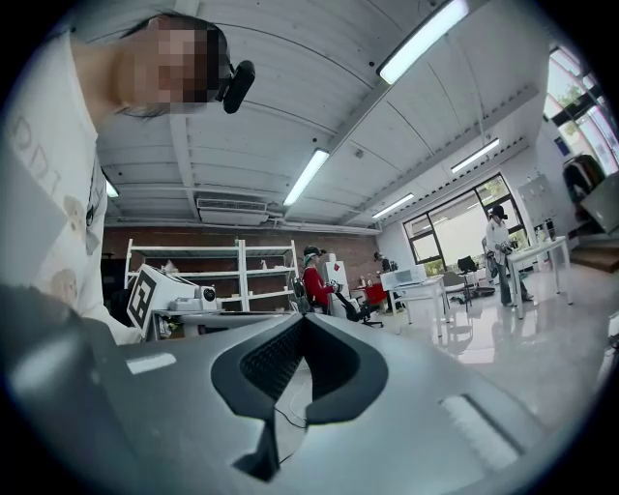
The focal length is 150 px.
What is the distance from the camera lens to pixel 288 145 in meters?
1.818

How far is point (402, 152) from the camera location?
208.0 centimetres

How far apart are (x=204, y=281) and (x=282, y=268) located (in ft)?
5.220

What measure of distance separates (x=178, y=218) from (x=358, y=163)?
3.918 meters

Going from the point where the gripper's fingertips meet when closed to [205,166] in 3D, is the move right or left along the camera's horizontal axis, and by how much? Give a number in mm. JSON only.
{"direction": "left", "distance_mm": 1549}

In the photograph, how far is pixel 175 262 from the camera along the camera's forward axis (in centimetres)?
226.5

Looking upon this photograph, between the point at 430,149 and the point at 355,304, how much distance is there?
3.275 metres

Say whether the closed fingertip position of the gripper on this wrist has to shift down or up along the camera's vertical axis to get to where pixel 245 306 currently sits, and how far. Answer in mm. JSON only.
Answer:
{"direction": "down", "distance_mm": 988}

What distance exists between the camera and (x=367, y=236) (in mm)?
5332

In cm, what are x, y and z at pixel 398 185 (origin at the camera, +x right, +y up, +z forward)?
(203.7, 129.9, 284.8)

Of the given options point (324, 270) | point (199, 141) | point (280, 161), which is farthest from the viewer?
point (324, 270)

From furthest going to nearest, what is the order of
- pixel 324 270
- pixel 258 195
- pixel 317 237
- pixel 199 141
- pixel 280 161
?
pixel 317 237, pixel 324 270, pixel 258 195, pixel 280 161, pixel 199 141

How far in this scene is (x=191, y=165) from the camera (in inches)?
66.78

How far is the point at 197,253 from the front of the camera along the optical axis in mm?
2237

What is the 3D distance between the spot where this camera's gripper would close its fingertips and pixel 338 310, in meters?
3.296

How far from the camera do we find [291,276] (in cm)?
317.7

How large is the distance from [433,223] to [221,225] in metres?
6.102

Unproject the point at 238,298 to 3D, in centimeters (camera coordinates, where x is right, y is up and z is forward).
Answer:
(-112.6, -89.5, 214.5)

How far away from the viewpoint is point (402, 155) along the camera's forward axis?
2.155 m

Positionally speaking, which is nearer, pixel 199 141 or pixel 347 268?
pixel 199 141

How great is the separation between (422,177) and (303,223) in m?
3.171

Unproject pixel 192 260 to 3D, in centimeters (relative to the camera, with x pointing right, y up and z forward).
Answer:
(-227.8, -35.0, 244.1)

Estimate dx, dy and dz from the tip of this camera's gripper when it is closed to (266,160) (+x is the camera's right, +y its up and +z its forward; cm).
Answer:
(-62.5, 131.0, 188.9)

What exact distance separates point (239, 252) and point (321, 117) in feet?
7.767

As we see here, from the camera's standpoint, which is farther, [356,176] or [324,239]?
[324,239]

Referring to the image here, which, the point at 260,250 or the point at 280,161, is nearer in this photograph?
the point at 280,161

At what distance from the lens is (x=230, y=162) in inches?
73.85
